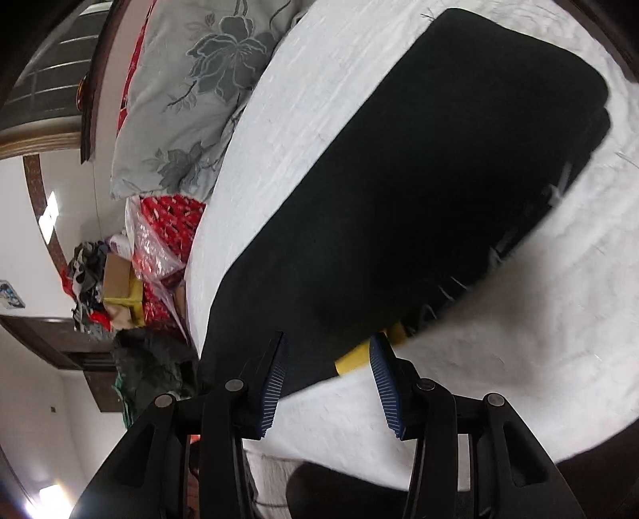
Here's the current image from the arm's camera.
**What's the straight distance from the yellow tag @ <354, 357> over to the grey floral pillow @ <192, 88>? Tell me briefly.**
Roughly 45.5 centimeters.

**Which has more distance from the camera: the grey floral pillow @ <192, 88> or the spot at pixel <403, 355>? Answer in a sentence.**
The grey floral pillow @ <192, 88> is further.

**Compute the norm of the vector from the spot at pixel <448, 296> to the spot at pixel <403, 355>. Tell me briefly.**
Close to 4.3 centimeters.

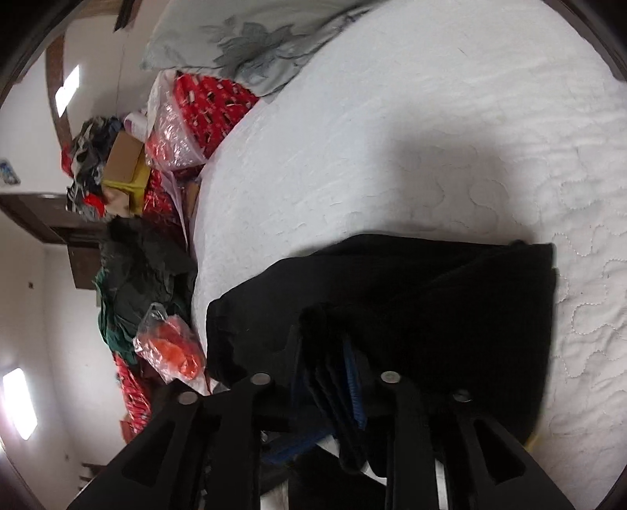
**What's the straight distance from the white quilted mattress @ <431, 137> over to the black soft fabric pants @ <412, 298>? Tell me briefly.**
Roughly 10.6 centimeters.

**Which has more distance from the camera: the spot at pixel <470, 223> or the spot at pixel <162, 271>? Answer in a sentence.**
The spot at pixel <162, 271> is further.

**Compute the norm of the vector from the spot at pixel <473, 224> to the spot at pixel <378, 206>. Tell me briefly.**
Close to 6.9 centimeters.

